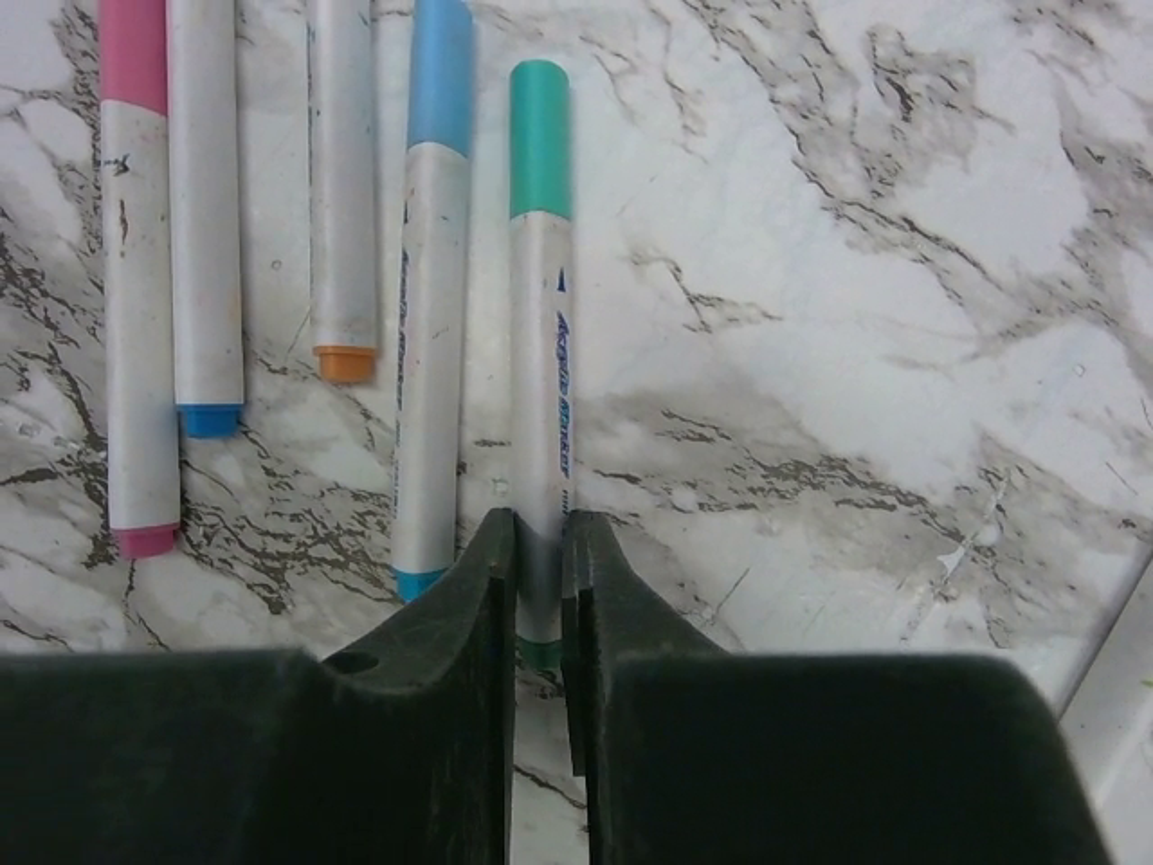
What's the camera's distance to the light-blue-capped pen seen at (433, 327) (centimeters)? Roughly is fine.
14 centimeters

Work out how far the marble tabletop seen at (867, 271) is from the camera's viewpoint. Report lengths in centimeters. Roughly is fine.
15 centimeters

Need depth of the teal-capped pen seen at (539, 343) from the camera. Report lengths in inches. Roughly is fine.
6 inches

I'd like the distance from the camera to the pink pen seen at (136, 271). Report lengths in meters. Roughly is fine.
0.14 meters

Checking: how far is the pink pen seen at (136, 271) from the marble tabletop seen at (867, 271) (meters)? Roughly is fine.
0.15 meters

